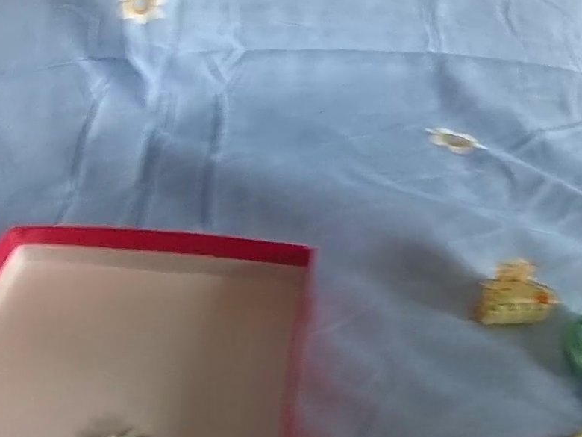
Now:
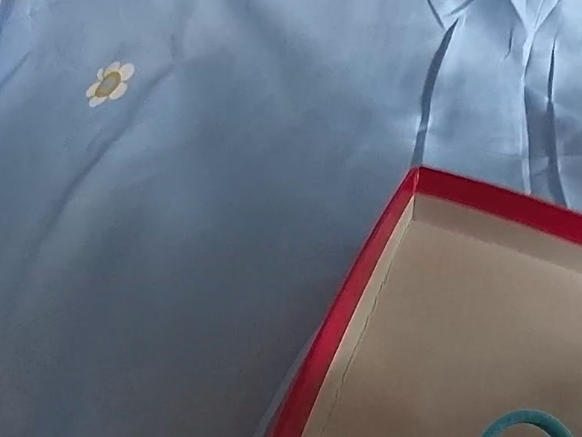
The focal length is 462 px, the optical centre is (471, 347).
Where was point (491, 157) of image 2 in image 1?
[112, 196]
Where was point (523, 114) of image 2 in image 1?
[142, 152]
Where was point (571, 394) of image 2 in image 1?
[75, 350]
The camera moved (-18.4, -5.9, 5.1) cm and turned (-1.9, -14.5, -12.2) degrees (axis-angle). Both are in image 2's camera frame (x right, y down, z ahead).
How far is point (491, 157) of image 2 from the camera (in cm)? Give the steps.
Match in image 1: (112, 196)
Lens distortion: too large to triangulate
Estimated depth ~ 25.6 cm
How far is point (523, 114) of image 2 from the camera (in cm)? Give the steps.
Match in image 1: (142, 152)
Lens distortion: too large to triangulate
Estimated depth ~ 27.4 cm
